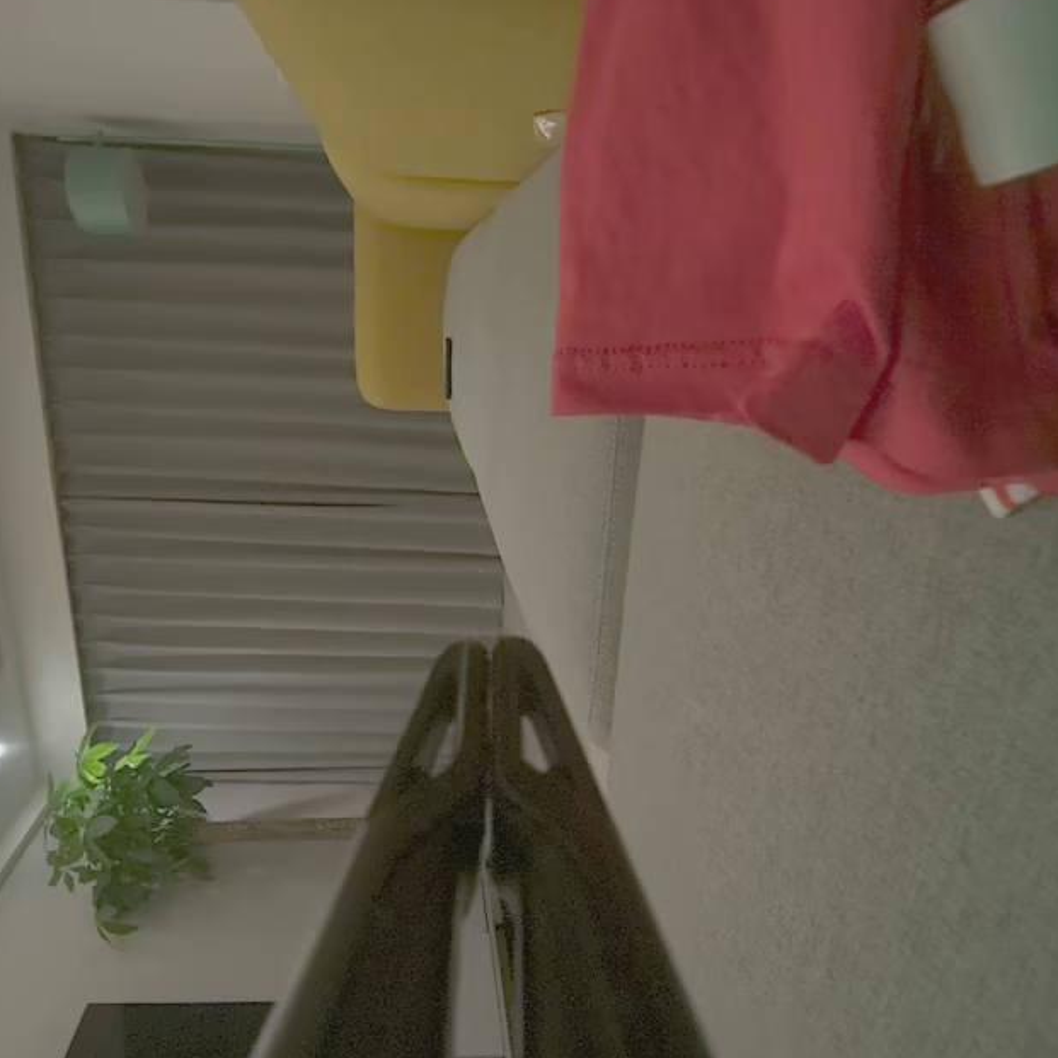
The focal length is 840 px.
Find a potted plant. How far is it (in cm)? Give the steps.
Location: (120, 822)
Edge pixels: (119, 936), (131, 743)
Span in the image = √((131 - 119)² + (936 - 743)²) = 193 px
Real span ≈ 79.1 cm
Depth = focal length · real span / span in the image = 840 · 79.1 / 193 = 344.3 cm
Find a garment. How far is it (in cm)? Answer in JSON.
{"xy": [752, 172], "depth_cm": 16.6}
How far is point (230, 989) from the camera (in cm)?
311.7
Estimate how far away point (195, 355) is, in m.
3.660
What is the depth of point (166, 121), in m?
2.905
